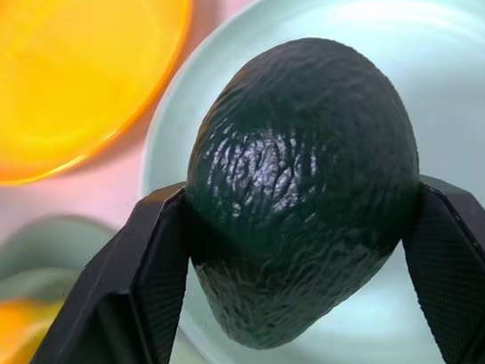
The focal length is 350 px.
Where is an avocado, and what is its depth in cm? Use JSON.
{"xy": [302, 182], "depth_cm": 7.0}
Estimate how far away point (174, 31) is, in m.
0.224
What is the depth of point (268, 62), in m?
0.083
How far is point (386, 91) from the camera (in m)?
0.083
